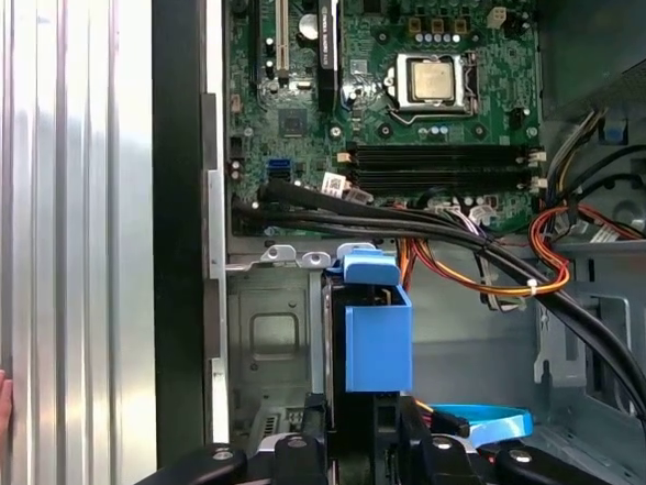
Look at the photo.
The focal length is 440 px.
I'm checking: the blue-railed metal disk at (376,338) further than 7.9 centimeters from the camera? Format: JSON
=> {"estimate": true}
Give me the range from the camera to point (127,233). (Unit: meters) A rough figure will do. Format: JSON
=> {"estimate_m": 0.34}
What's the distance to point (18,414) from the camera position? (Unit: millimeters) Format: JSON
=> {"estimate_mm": 332}
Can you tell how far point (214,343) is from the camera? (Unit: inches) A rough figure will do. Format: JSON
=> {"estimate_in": 7}
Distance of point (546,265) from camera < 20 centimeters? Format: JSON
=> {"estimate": false}
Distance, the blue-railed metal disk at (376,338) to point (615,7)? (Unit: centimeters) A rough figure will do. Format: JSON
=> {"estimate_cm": 28}
